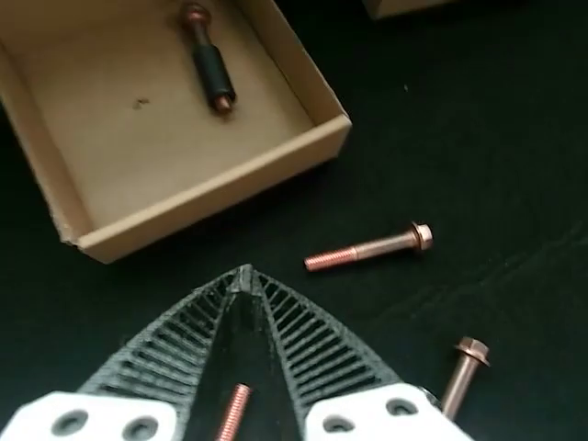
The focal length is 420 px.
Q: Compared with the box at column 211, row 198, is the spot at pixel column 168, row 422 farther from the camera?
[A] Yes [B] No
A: B
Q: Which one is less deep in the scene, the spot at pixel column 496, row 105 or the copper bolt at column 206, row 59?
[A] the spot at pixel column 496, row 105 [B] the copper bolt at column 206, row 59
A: B
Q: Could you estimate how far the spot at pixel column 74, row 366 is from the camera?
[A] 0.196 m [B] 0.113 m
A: A
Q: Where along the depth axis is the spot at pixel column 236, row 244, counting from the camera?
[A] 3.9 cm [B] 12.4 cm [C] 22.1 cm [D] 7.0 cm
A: C
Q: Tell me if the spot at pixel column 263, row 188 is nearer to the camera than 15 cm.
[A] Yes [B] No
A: B
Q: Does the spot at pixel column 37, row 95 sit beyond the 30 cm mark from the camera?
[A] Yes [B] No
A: B
